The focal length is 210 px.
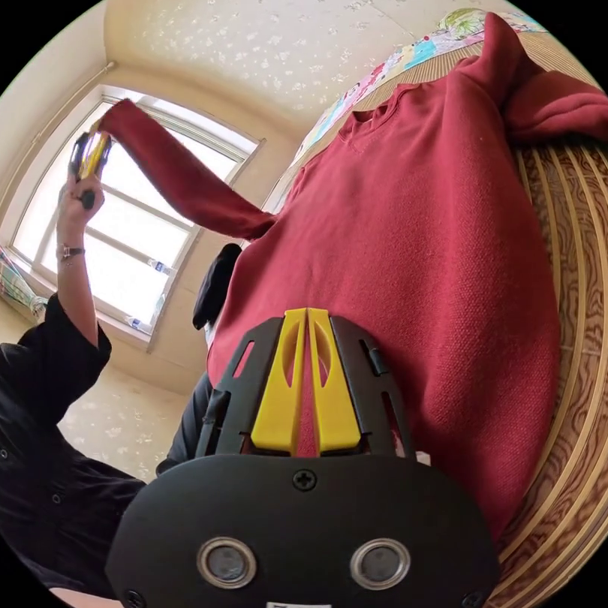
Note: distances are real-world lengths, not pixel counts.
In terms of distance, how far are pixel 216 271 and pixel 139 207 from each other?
152.2 centimetres

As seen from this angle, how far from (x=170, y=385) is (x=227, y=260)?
1436 mm

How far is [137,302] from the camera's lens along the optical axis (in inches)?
57.96

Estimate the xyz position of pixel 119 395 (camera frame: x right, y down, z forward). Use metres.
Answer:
(-1.298, 0.618, 1.047)

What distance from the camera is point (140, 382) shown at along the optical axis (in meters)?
1.363

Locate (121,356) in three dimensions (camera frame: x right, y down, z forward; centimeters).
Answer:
(-149.3, 40.5, 130.8)

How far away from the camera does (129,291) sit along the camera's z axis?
144.3 cm

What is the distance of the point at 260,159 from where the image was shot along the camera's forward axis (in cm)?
160.7

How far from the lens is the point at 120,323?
135.7 centimetres

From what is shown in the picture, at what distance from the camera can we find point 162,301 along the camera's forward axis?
1453mm

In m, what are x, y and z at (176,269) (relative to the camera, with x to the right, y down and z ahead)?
(-0.994, -0.280, 1.475)

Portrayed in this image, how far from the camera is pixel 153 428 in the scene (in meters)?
1.008

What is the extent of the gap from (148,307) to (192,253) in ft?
2.015

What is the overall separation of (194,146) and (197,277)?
1382 mm

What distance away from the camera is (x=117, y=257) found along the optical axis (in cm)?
138.0

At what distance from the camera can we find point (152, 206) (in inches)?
57.58
